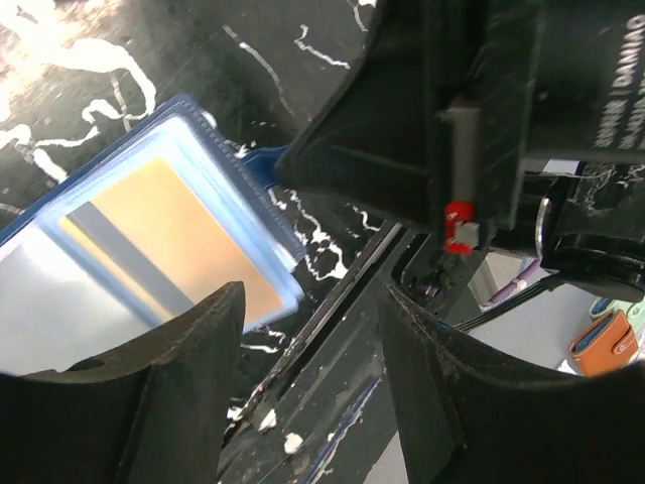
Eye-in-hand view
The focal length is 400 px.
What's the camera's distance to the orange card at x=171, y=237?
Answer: It's about 6.9 in away.
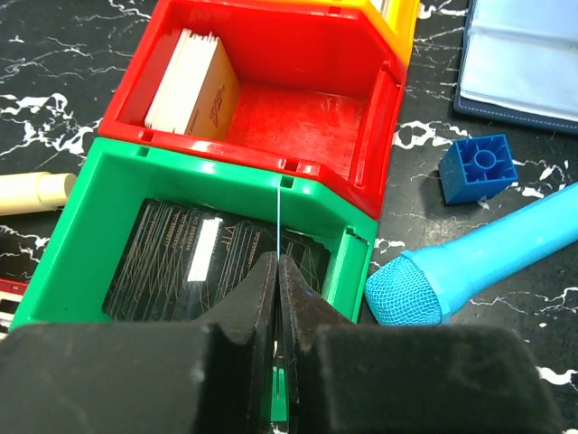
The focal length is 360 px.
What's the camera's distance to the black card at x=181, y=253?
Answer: It's about 9.8 in away.
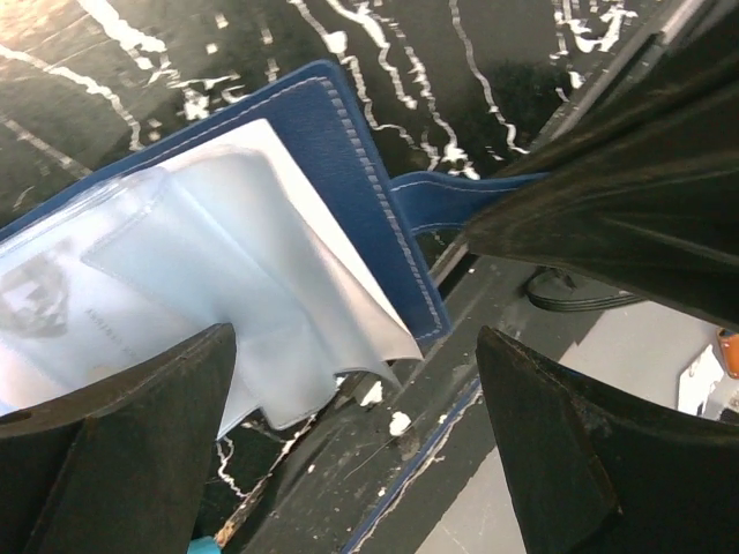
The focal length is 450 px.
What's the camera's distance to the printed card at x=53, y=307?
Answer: It's about 5.0 in away.
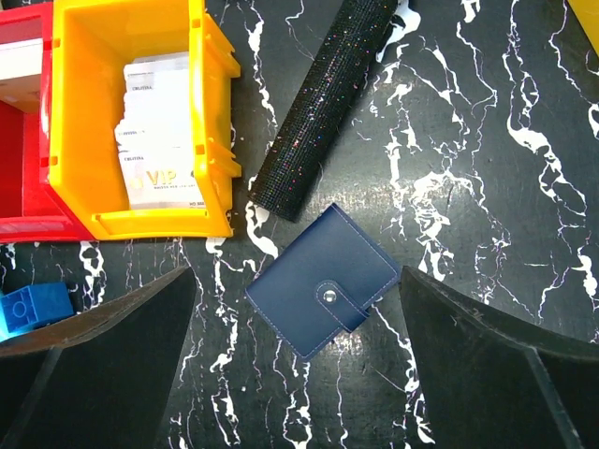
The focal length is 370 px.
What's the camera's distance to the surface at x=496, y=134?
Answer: It's about 11.0 in away.
